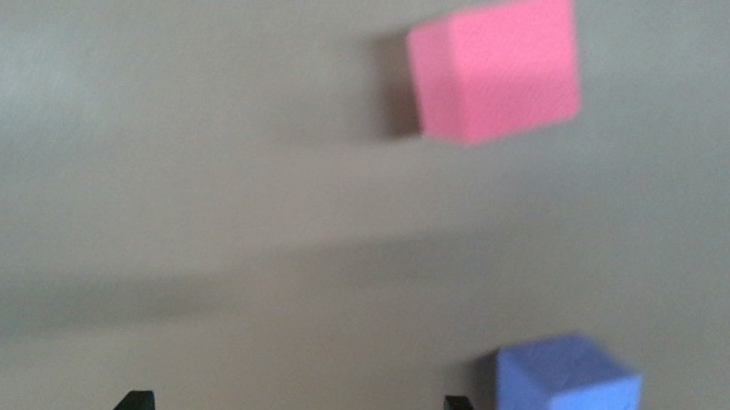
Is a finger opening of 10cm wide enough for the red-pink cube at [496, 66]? Yep
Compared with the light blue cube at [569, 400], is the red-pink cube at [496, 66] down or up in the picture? Up
